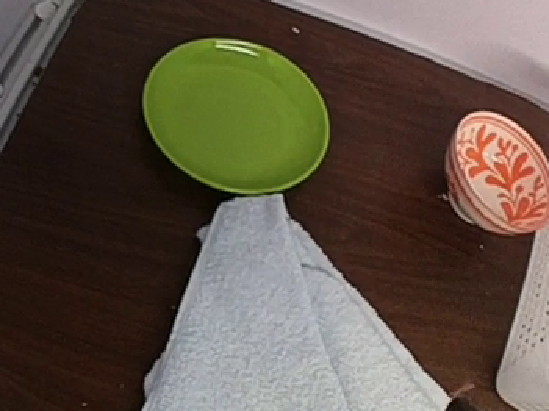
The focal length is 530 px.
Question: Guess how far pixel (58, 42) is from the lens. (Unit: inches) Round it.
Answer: 16 inches.

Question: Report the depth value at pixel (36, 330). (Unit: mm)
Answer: 299 millimeters.

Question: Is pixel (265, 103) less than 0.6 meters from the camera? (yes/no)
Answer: Yes.

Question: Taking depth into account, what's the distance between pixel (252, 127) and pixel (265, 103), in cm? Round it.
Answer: 3 centimeters.

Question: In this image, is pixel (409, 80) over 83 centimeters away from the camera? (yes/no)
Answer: No.

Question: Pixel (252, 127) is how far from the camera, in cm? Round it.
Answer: 42 centimeters.

